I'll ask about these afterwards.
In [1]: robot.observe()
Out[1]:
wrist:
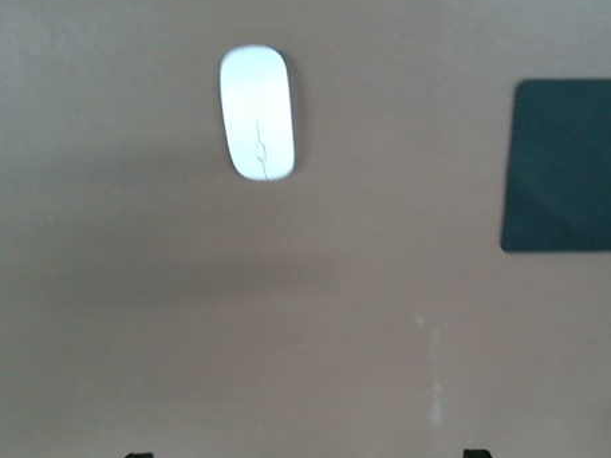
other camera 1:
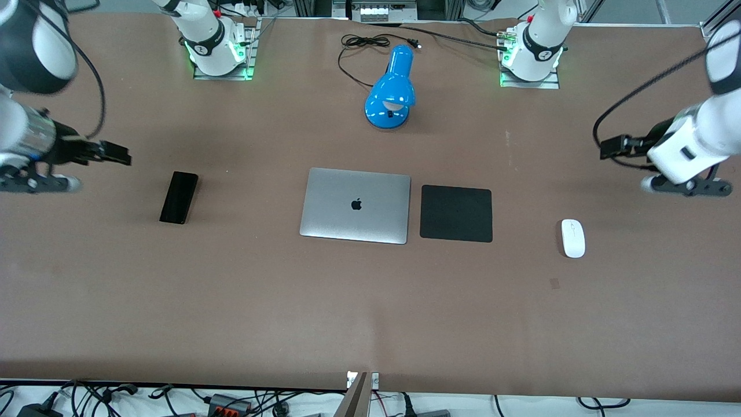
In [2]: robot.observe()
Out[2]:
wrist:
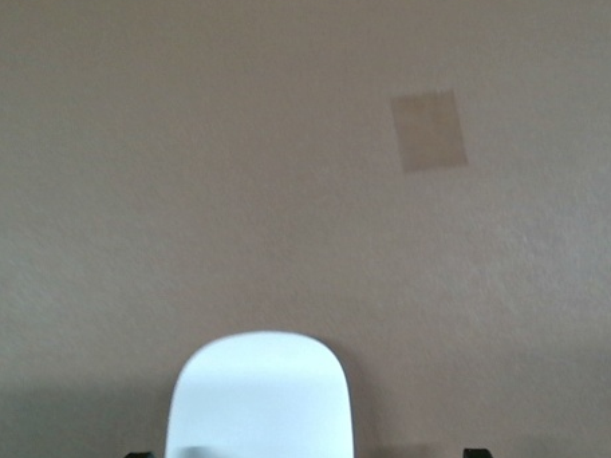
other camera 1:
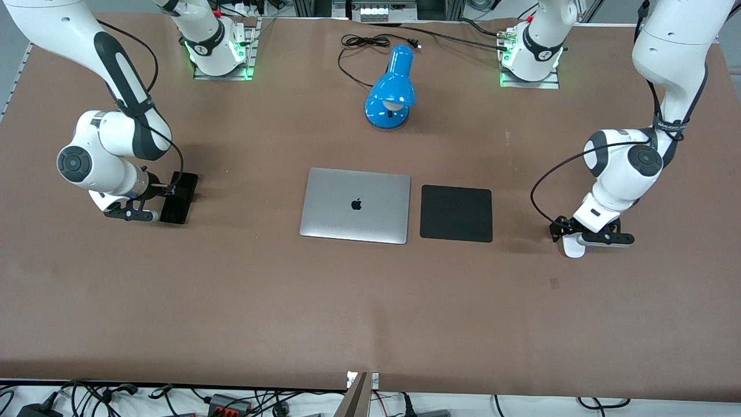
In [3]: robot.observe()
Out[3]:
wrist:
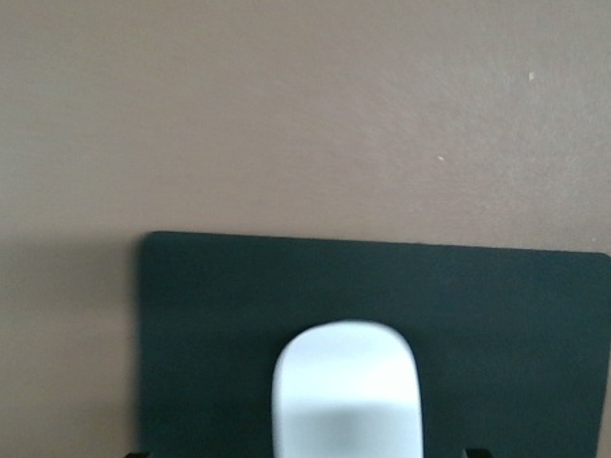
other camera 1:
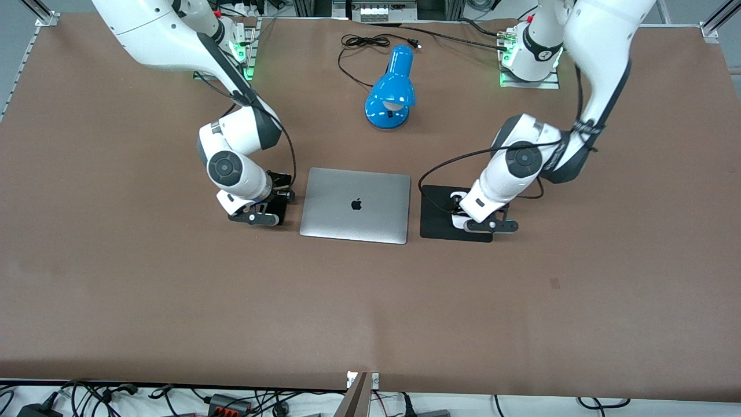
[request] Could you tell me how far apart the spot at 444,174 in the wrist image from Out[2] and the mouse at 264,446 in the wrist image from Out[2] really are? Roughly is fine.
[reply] Approximately 4 inches.
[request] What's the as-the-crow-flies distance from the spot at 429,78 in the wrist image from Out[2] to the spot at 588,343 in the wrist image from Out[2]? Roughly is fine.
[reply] Approximately 4 inches.
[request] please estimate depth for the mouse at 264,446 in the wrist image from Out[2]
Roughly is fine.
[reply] Approximately 6 inches.
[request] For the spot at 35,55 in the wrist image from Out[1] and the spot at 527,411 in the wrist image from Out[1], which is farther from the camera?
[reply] The spot at 527,411 in the wrist image from Out[1].
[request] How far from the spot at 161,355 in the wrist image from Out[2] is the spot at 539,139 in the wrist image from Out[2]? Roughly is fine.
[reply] Approximately 6 inches.
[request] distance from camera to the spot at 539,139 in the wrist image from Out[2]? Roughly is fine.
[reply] Approximately 7 inches.
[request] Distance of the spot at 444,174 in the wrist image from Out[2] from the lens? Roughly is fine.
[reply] Approximately 7 inches.
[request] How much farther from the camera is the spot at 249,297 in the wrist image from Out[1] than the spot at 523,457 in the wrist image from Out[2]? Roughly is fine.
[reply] 14 inches.
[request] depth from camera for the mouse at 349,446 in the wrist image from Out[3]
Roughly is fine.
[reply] Approximately 8 inches.
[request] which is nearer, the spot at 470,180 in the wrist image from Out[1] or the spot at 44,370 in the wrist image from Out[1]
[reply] The spot at 470,180 in the wrist image from Out[1].
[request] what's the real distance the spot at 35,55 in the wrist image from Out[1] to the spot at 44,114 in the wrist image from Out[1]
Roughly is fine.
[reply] Approximately 2 inches.
